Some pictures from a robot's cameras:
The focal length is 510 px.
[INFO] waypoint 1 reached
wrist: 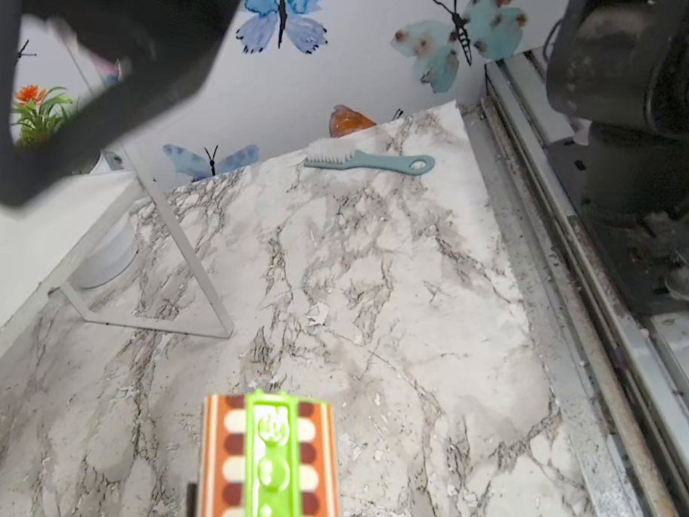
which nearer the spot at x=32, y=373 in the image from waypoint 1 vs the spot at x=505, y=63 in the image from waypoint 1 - The spot at x=32, y=373 in the image from waypoint 1
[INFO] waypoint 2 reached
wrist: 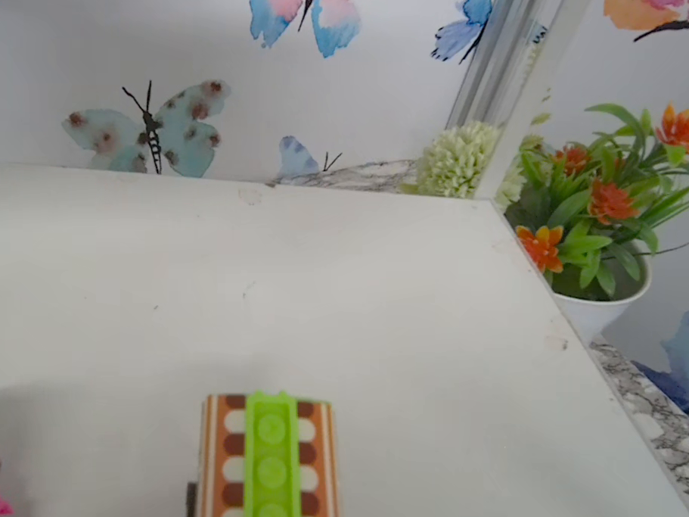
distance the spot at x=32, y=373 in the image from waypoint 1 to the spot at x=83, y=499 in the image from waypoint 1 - 18.8 cm
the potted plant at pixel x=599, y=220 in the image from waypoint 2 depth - 33.7 cm
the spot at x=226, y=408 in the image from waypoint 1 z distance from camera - 8.4 cm
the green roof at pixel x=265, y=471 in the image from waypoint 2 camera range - 8.2 cm
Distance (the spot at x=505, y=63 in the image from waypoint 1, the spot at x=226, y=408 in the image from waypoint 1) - 68.0 cm
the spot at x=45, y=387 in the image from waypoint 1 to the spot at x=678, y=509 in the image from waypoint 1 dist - 49.4 cm
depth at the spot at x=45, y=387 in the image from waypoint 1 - 45.4 cm
